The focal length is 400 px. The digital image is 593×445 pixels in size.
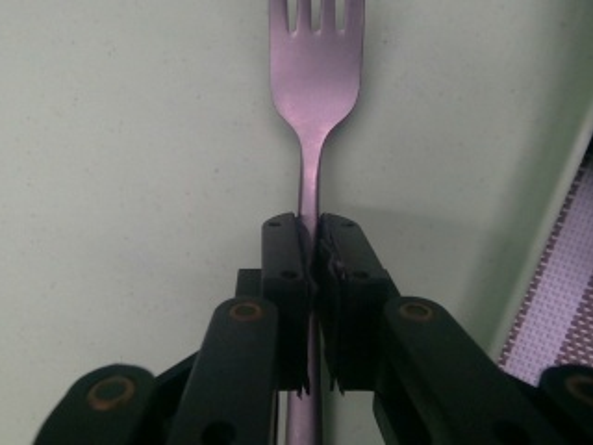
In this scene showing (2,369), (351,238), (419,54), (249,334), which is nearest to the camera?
(249,334)

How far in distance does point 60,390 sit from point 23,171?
0.074 meters

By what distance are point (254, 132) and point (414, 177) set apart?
4.7 centimetres

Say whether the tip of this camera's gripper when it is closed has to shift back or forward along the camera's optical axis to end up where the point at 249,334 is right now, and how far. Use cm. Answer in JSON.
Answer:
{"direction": "back", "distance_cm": 4.9}

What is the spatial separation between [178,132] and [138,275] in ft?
0.153

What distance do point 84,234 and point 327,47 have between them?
0.094m

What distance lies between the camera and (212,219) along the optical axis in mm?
120

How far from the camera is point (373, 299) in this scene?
7.3cm

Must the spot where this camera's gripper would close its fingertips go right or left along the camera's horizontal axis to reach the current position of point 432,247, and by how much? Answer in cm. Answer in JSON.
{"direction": "right", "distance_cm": 3.5}

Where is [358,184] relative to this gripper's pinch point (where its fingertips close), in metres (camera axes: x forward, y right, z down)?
(0.002, 0.015, -0.019)

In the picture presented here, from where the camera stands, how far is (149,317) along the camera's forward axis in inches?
4.91

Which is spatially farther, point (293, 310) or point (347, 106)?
point (347, 106)

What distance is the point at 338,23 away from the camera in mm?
106

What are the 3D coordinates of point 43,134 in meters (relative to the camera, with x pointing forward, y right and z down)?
(0.126, -0.083, -0.029)

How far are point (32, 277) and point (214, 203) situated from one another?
6.9cm

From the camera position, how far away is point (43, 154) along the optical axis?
12.6 centimetres

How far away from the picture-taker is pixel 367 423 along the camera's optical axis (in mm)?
114

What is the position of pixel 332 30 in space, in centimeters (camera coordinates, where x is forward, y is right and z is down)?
(9.3, 0.8, -4.4)

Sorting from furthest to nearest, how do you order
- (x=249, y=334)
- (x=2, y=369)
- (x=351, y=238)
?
(x=2, y=369)
(x=351, y=238)
(x=249, y=334)

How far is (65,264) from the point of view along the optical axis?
127 millimetres

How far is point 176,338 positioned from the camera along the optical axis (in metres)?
0.124

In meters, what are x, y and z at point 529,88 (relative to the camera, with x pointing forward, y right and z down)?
(0.107, 0.060, -0.035)

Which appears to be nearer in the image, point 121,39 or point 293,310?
point 293,310

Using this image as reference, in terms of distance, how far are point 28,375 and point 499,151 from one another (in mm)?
163

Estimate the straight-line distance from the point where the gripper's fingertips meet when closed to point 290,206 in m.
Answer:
0.014

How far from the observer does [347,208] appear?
0.114 m

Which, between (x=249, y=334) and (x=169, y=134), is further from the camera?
(x=169, y=134)
